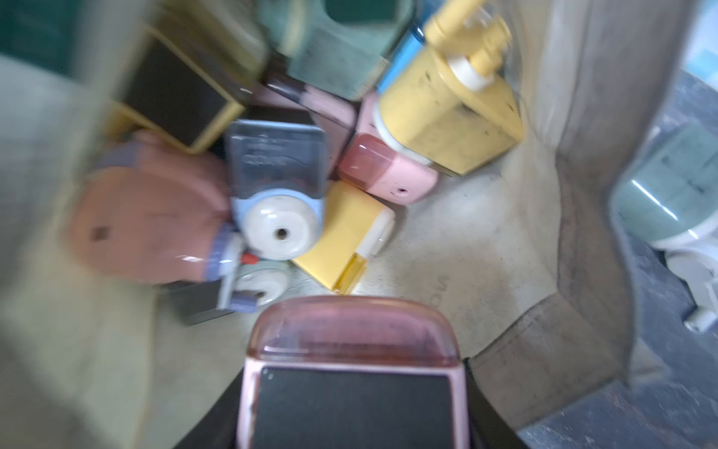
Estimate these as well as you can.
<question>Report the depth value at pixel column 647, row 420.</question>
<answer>about 204mm</answer>
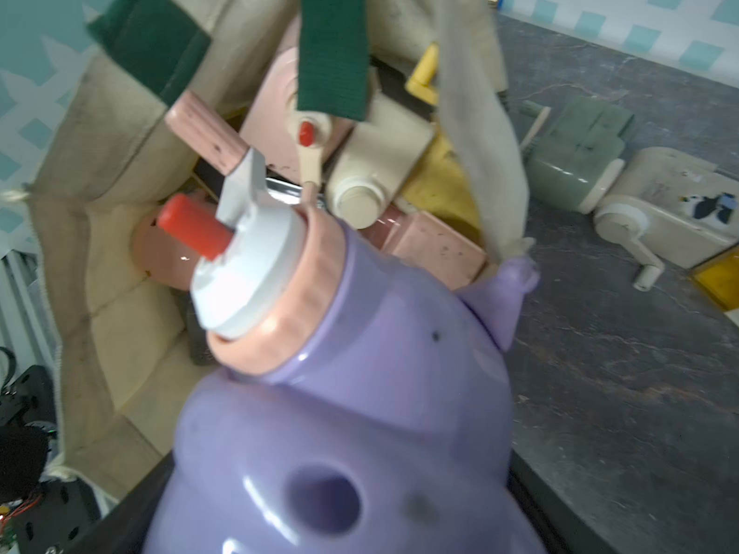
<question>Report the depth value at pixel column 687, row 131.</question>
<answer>about 341mm</answer>
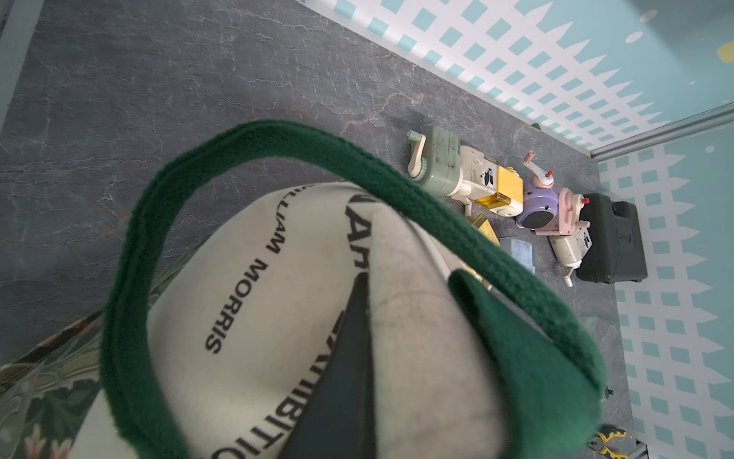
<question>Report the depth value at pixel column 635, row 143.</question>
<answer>about 708mm</answer>
